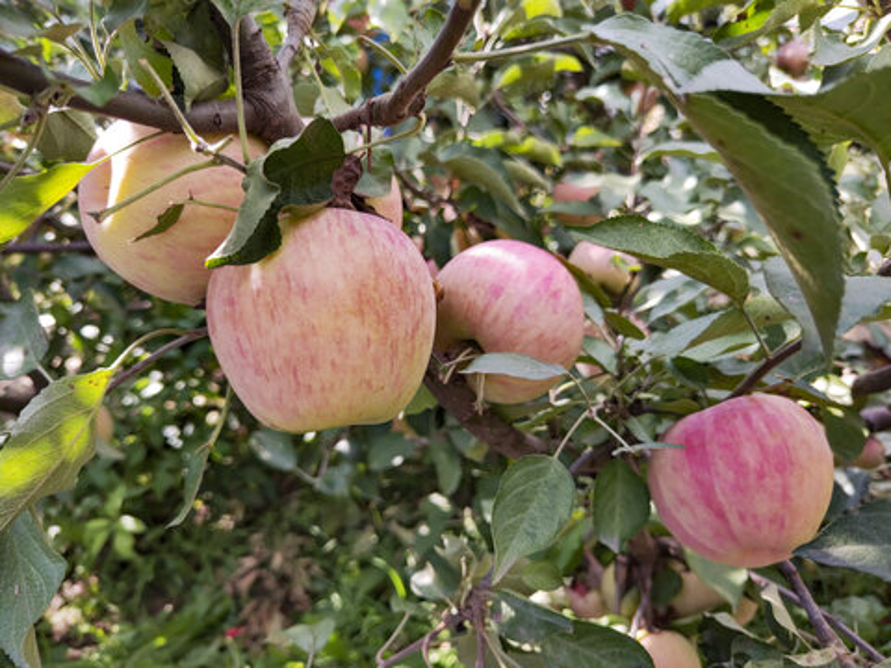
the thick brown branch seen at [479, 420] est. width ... 0.5 inches.
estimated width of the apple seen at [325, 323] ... 3.1 inches.
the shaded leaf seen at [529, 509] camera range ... 15.1 inches.
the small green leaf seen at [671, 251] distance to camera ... 14.7 inches.
